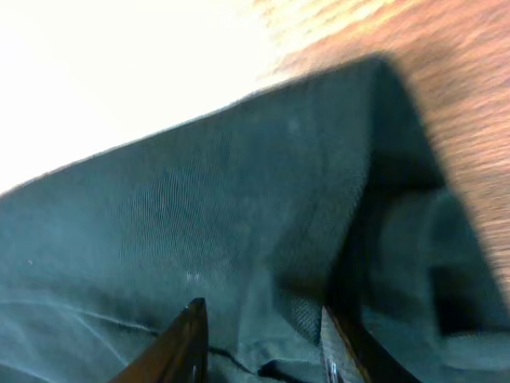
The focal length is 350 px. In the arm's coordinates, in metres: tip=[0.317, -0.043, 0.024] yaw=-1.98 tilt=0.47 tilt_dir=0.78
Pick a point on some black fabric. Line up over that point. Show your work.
Black fabric: at (278, 210)
Spot straight below the gripper: (301, 277)
Error right in the image: about -0.013 m
Error up in the image: about 0.020 m
Image right, in the arm's axes = (cos(yaw), sin(yaw)) = (cos(-1.98), sin(-1.98)) = (-0.398, -0.917)
Image up, in the arm's axes = (-sin(yaw), cos(yaw)) = (0.917, -0.398)
Move = error right * image right + error up * image up = -0.013 * (-0.398, -0.917) + 0.020 * (0.917, -0.398) = (0.024, 0.004) m
Goal = tip + move = (0.317, -0.043) + (0.024, 0.004) = (0.341, -0.039) m
Length of the move = sqrt(0.024^2 + 0.004^2) = 0.024 m
Lined up already (within 0.02 m)? 0.024 >= 0.02, so no
